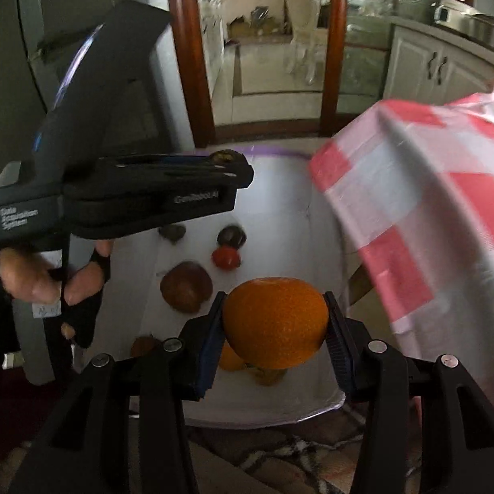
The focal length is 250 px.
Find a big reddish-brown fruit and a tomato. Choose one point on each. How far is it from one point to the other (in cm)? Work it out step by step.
Big reddish-brown fruit: pixel (187, 287), depth ≈ 27.0 cm
Tomato: pixel (226, 257), depth ≈ 32.8 cm
Difference across the image ≈ 4.7 cm
Depth difference = 32.8 − 27.0 = 5.8 cm
Total distance = √(difference across the image² + depth difference²) = √(4.7² + 5.8²) = 7.5 cm
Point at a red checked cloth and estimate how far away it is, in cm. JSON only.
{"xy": [474, 220], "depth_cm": 9.9}
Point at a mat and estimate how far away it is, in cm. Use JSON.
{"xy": [281, 195], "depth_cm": 38.3}
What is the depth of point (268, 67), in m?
2.36
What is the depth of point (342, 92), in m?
1.27
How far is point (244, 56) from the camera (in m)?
2.72
